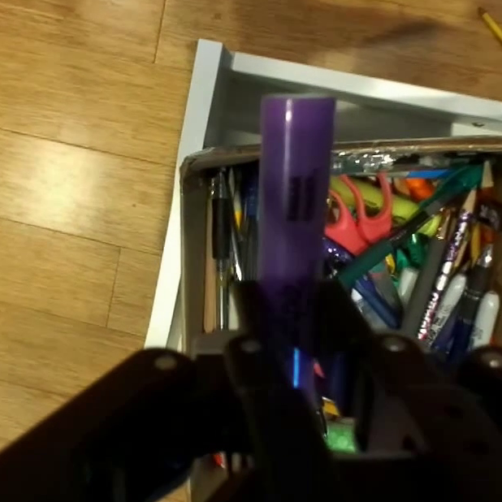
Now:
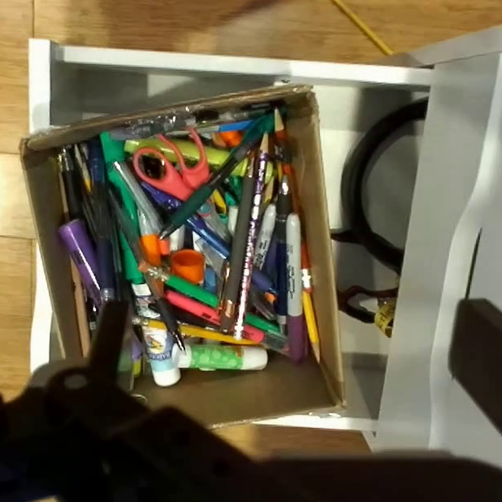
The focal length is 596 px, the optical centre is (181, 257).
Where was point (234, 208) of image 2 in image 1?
[408, 271]
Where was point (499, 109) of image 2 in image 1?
out of view
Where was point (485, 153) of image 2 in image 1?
out of view
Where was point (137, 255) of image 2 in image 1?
hidden
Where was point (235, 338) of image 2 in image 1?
hidden
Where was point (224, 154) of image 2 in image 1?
[411, 206]
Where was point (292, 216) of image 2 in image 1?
[491, 295]
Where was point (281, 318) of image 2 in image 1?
hidden
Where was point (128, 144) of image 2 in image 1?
hidden
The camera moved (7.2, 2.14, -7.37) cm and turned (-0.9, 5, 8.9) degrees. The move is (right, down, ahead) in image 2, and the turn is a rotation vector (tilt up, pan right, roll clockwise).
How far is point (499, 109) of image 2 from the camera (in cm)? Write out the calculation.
Match in image 1: out of view, so can't triangulate
Depth ~ 36.4 cm
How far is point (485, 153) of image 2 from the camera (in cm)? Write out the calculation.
Match in image 1: out of view, so can't triangulate
Depth ~ 37.5 cm
